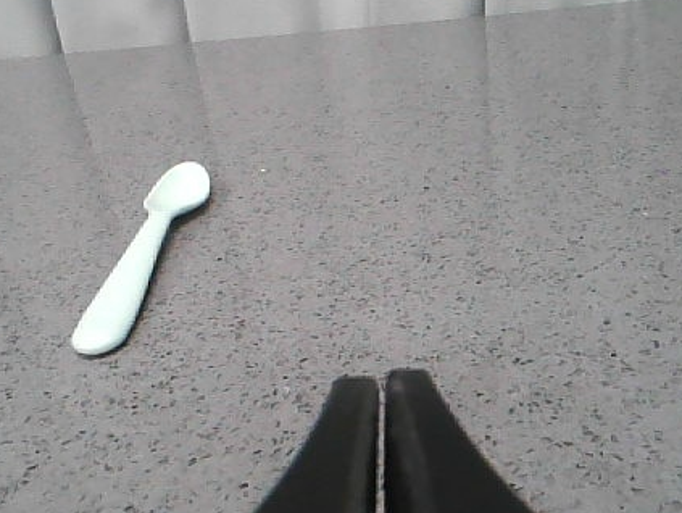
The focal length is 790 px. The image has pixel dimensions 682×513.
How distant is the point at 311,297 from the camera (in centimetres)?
33.5

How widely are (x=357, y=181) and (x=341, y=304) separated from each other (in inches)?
4.79

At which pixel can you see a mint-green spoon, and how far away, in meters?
[141,255], 0.367 meters

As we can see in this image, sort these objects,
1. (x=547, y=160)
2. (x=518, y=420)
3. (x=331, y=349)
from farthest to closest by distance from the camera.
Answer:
(x=547, y=160) > (x=331, y=349) > (x=518, y=420)

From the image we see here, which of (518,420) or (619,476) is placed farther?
(518,420)

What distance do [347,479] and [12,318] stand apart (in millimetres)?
296

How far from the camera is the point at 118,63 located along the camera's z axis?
2.289 feet

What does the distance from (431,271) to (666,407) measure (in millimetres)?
117

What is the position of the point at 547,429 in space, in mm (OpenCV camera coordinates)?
(65, 55, 253)

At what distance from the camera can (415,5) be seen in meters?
0.72

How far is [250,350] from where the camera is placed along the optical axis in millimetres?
309

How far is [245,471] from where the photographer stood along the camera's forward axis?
25.3cm

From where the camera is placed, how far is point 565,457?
24.3 cm

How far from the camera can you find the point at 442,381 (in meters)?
0.28

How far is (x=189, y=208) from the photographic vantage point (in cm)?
41.1

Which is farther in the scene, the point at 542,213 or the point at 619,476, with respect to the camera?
the point at 542,213

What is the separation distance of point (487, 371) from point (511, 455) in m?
0.04

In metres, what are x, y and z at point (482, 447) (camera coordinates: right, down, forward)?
(0.044, 0.059, 0.250)
